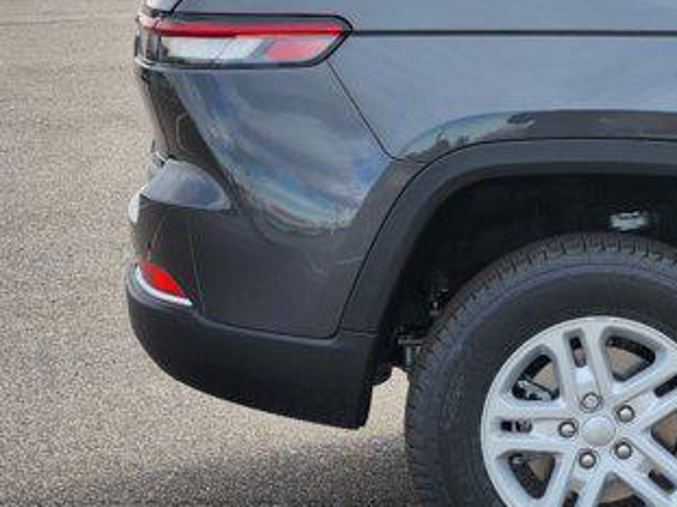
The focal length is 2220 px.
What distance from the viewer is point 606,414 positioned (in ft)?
14.8

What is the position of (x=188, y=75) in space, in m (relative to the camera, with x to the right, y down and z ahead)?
(-0.31, -0.37, 4.66)

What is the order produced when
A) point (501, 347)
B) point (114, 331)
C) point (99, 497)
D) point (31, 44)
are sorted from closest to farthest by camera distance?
point (501, 347)
point (99, 497)
point (114, 331)
point (31, 44)

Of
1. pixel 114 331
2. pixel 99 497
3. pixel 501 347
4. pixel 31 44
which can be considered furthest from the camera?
pixel 31 44

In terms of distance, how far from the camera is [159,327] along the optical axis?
4.82 meters

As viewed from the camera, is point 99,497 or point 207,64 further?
point 99,497

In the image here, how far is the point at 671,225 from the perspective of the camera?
477 cm

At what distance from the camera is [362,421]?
184 inches

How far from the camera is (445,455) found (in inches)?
177

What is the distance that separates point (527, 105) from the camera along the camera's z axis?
175 inches

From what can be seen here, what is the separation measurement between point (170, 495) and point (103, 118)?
26.3ft

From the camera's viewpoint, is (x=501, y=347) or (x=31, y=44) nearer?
(x=501, y=347)

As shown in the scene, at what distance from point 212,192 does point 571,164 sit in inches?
30.1

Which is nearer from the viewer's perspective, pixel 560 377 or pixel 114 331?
pixel 560 377

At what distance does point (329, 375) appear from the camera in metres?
4.60

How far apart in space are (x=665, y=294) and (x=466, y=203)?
50cm

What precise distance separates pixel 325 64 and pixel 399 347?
0.71 meters

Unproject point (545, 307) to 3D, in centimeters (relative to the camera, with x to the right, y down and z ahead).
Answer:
(42, 11, 445)

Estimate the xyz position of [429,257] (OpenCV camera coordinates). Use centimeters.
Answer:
(20, 1, 479)

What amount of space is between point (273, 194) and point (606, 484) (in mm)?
902

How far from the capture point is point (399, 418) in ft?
21.0

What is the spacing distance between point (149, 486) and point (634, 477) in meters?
1.58

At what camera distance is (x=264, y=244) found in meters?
4.59
